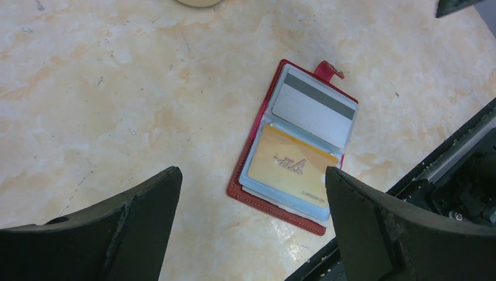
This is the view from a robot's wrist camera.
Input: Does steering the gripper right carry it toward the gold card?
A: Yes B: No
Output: A
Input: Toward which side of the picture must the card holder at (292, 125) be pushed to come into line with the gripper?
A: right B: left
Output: B
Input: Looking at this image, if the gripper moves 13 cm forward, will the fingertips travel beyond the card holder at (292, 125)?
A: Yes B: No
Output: A
